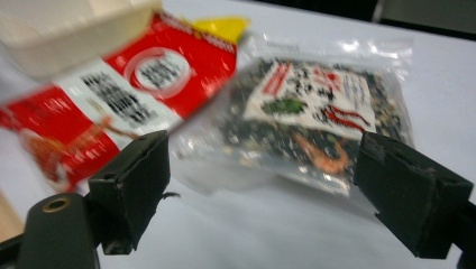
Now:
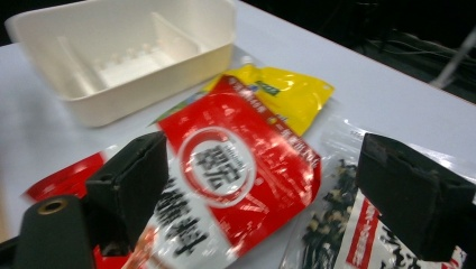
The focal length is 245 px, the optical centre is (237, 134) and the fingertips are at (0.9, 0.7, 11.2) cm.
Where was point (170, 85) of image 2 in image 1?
[111, 37]
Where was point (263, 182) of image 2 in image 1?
[197, 74]
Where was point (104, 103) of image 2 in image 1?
[50, 53]
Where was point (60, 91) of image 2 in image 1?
[4, 39]
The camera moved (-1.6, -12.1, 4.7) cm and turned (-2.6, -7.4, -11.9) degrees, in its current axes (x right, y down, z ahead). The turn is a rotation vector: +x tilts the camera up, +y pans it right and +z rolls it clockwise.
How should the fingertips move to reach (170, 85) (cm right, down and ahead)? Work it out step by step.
In image 1: (111, 37)
Lens distortion: small
Corrected for the turn = (111, 37) rotated by (2.6, 7.4, 11.9) degrees = (169, 9)
Parallax in y = 9 - 85 = -76 px
Pixels from centre = 9 - 134 = -125 px
Depth = (focal length * move down - pixels from centre * move ahead) / parallax = (245 * (-12.1) - (-125) * 4.7) / (-76) = (-2964.5 - (-587.5)) / (-76) = -2377 / (-76) = 31.3 cm
Right of the camera = (x - centre x) * depth / focal length = (170 - 237) * 31.3 / 245 = -8.6 cm
Down from the camera = (y - centre y) * depth / focal length = (85 - 134) * 31.3 / 245 = -6.3 cm
Offset = (right, down, depth) - fingertips = (-8.6, -6.3, 31.3) - (0.9, 0.7, 11.2) = (-9.5, -7.0, 20.1) cm
Between the fingers? no
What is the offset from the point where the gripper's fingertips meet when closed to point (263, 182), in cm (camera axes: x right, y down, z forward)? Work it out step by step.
In image 1: (197, 74)
Lens distortion: small
Corrected for the turn = (197, 74) rotated by (2.6, 7.4, 11.9) degrees = (243, 59)
Parallax in y = 59 - 182 = -123 px
Pixels from centre = 59 - 134 = -75 px
Depth = (focal length * move down - pixels from centre * move ahead) / parallax = (245 * (-12.1) - (-75) * 4.7) / (-123) = (-2964.5 - (-352.5)) / (-123) = -2612 / (-123) = 21.2 cm
Right of the camera = (x - centre x) * depth / focal length = (263 - 237) * 21.2 / 245 = 2.2 cm
Down from the camera = (y - centre y) * depth / focal length = (182 - 134) * 21.2 / 245 = 4.2 cm
Offset = (right, down, depth) - fingertips = (2.2, 4.2, 21.2) - (0.9, 0.7, 11.2) = (1.3, 3.5, 10.0) cm
Between the fingers? no
